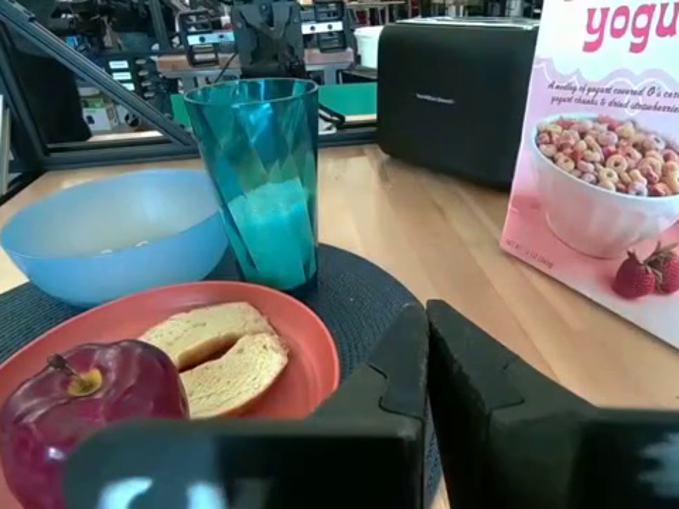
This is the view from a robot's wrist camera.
Seen from the camera, the apple at pixel column 88, row 402 lies at a depth of 6.7 in.
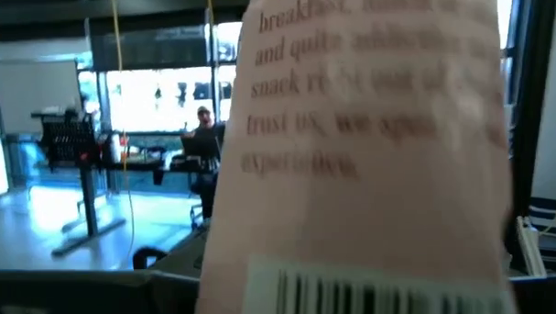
Seen from the camera, the spot at column 118, row 113 lies at a depth of 145.3 in.
